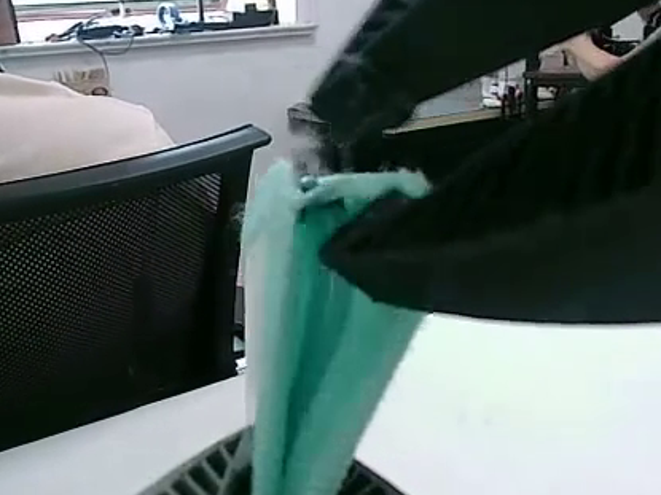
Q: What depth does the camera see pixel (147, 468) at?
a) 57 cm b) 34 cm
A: b) 34 cm
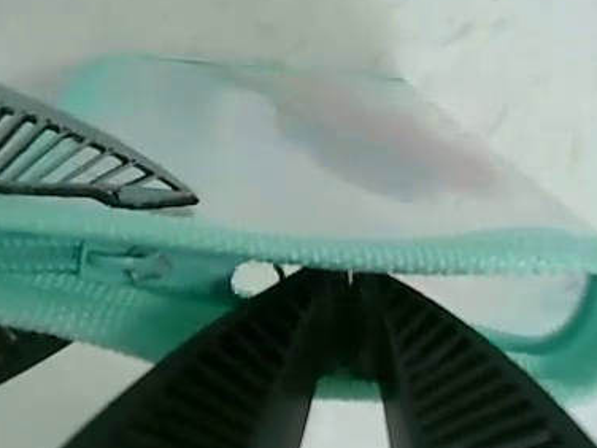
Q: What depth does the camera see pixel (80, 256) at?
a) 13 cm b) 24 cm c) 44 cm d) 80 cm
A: a) 13 cm
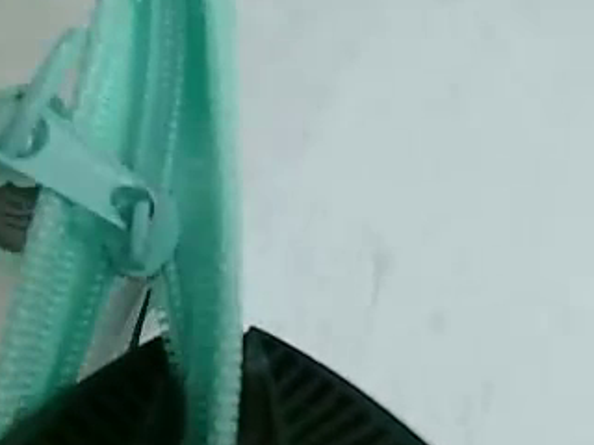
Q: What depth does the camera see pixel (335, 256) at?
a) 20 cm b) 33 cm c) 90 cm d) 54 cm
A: b) 33 cm
